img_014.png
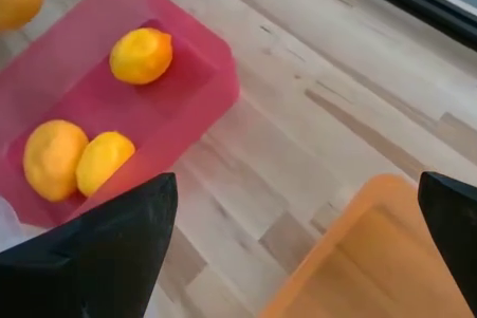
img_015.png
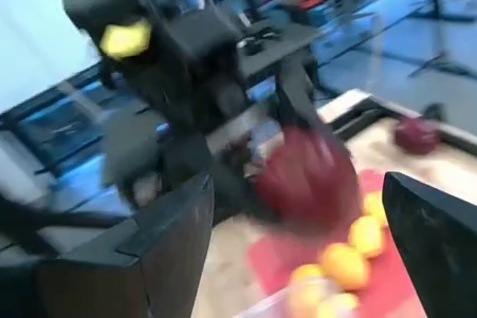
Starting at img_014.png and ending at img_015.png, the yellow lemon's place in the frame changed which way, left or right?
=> Right
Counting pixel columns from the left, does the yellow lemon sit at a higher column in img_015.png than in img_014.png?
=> Yes
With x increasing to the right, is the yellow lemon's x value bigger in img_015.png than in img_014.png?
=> Yes
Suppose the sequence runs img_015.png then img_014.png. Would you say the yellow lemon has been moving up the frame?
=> Yes
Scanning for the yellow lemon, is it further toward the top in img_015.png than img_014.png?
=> No
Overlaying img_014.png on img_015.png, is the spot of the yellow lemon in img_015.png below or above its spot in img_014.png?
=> Below
